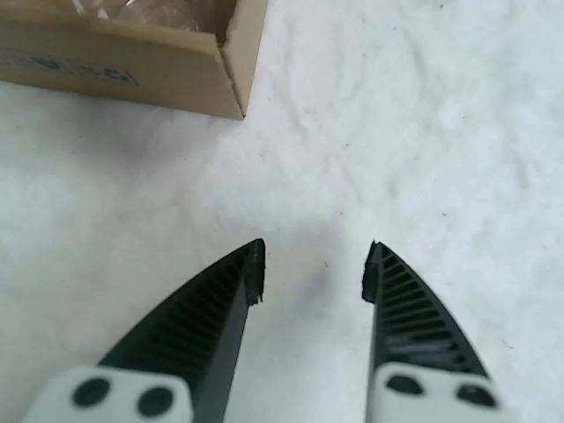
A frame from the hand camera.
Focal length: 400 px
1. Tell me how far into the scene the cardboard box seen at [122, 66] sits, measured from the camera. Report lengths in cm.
Roughly 12 centimeters from the viewpoint.
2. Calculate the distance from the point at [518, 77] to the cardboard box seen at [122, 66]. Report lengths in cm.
Roughly 15 centimeters in a straight line.
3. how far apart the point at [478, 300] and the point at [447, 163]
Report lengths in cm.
About 5 centimeters apart.
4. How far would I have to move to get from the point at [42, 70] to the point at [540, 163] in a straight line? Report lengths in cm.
Best guess: 19 centimeters.
